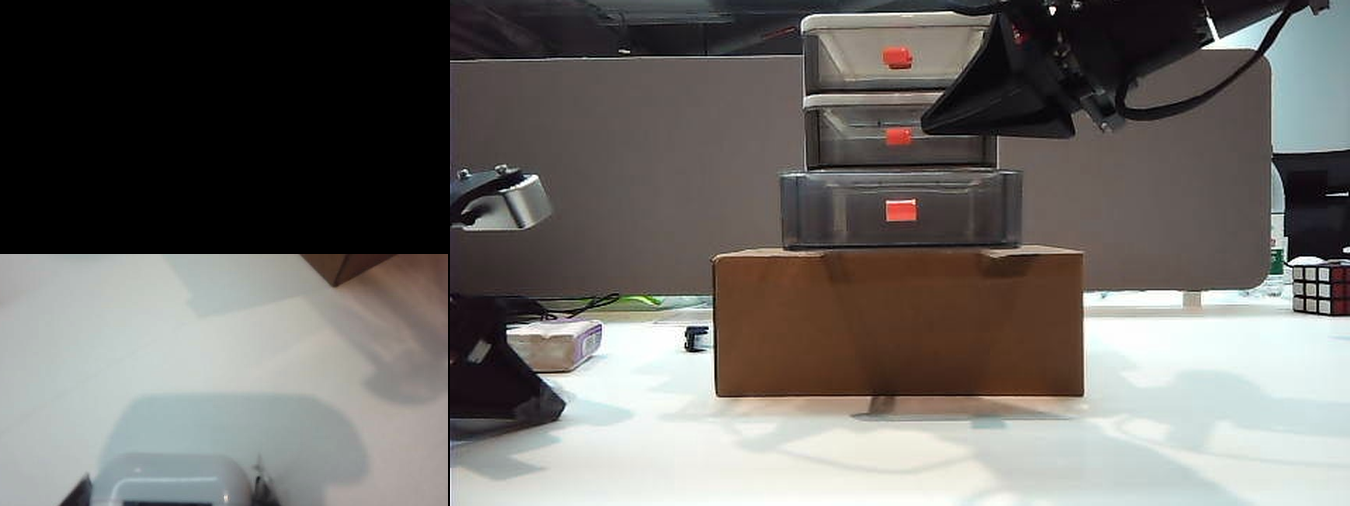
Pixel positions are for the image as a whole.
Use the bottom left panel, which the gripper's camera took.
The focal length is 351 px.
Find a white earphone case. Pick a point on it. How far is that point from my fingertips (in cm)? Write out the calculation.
Where the fingertips would meet: pixel (172, 494), depth ≈ 9.5 cm
White earphone case: pixel (171, 496), depth ≈ 8.2 cm
Forward = object depth − fingertip depth = 8.2 − 9.5 = -1.3 cm
Right of the fingertips ≈ 0.1 cm
Down from the fingertips ≈ -0.5 cm
Total distance = √(forward² + right² + down²) = √((-1.3)² + 0.1² + (-0.5)²) = 1.4 cm
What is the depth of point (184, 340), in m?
0.14
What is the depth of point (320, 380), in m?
0.13
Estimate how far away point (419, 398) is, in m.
0.12
